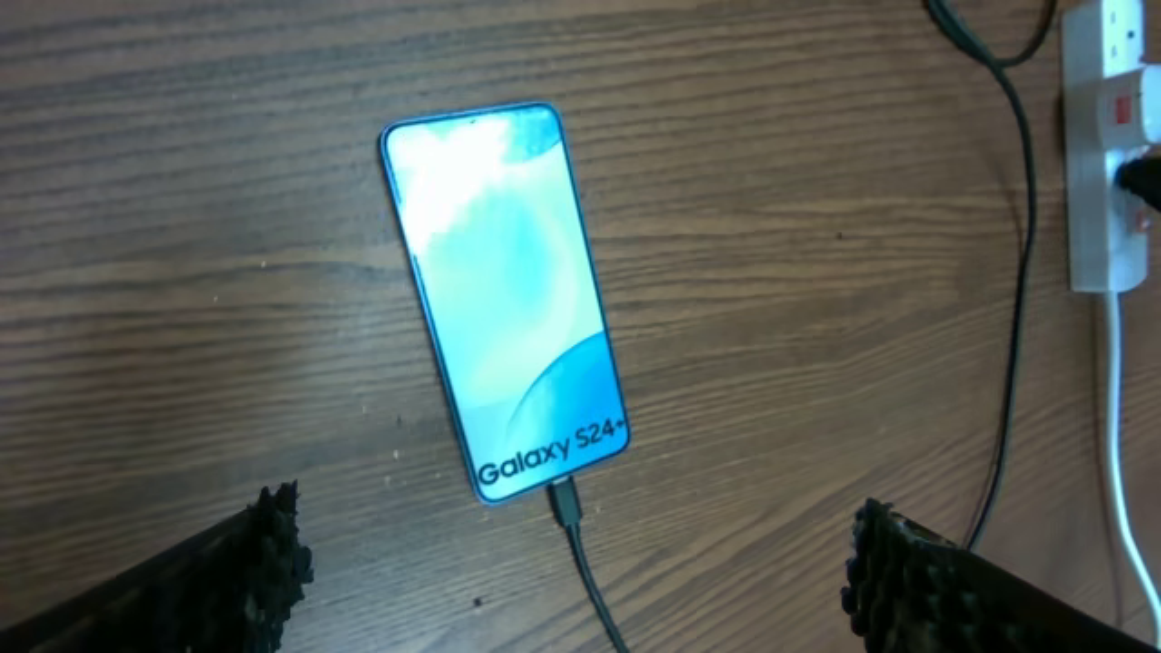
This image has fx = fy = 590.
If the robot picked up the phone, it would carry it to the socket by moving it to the right in the frame.
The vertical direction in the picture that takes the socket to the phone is down.
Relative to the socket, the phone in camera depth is closer.
